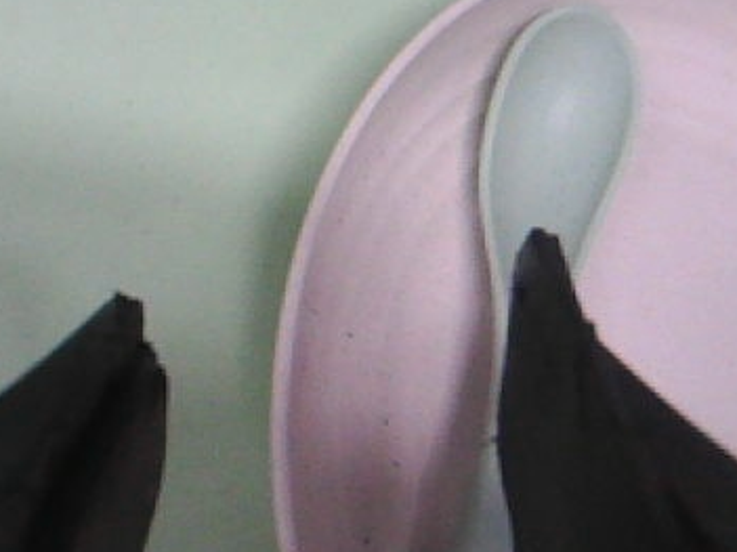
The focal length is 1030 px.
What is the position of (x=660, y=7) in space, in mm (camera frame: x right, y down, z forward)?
(74, -68, 256)

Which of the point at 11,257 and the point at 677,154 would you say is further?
the point at 677,154

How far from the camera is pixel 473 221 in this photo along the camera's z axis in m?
0.232

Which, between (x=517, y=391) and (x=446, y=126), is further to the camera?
(x=446, y=126)

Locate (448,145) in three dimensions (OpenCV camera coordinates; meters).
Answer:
(0.018, -0.029, 0.231)

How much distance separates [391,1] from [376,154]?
45mm

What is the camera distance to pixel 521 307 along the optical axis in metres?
0.127

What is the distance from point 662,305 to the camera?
251 mm

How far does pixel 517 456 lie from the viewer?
12.4 cm

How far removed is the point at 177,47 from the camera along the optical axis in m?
0.210

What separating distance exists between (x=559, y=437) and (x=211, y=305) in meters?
0.108

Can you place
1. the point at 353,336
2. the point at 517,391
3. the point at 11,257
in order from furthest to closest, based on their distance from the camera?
1. the point at 353,336
2. the point at 11,257
3. the point at 517,391

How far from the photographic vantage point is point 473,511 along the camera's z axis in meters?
0.216

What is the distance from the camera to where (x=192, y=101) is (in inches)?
8.25

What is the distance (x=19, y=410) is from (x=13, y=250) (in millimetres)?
105

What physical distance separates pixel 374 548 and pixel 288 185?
73 mm

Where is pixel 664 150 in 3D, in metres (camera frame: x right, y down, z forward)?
(0.075, -0.032, 0.261)

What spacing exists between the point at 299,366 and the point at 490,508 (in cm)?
5.9

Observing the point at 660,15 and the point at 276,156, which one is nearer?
the point at 276,156

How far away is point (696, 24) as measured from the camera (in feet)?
0.869

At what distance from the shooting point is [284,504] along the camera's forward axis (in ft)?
0.556

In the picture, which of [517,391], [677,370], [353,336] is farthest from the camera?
[677,370]

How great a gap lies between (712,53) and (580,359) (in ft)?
0.634
